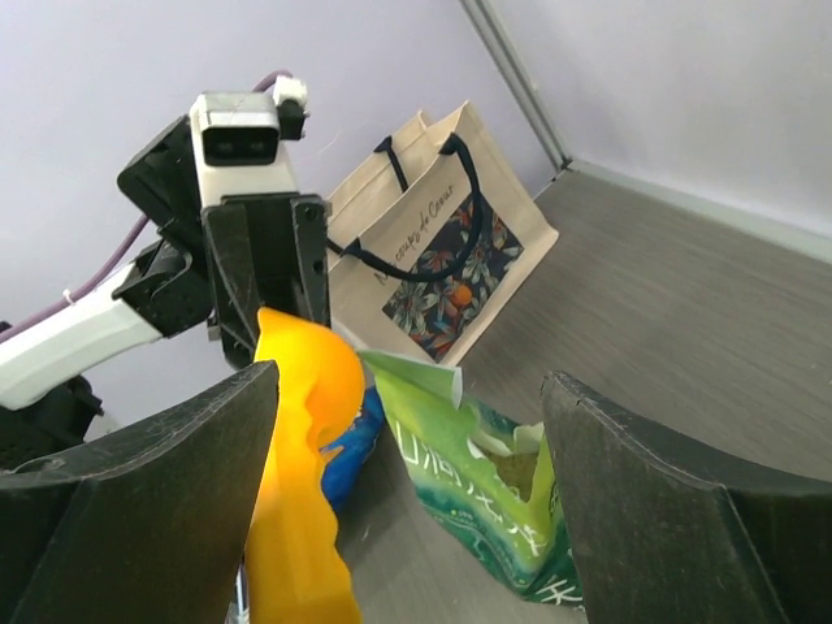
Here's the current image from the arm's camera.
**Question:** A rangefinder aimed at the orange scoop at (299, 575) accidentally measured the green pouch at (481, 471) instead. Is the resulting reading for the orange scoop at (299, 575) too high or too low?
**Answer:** too high

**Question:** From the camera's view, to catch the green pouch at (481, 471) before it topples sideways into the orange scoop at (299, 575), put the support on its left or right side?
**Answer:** left

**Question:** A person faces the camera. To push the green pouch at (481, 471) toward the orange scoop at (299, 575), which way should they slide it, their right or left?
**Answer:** right

